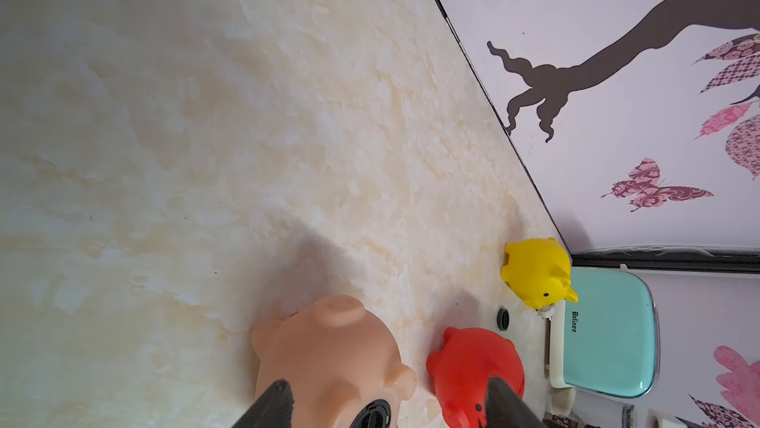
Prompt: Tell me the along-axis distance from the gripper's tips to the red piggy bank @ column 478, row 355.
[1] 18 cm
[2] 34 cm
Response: [1] 18 cm

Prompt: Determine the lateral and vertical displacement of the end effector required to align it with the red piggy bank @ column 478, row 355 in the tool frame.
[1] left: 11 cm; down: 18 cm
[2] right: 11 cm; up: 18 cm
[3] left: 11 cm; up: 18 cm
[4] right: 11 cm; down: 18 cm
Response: [4] right: 11 cm; down: 18 cm

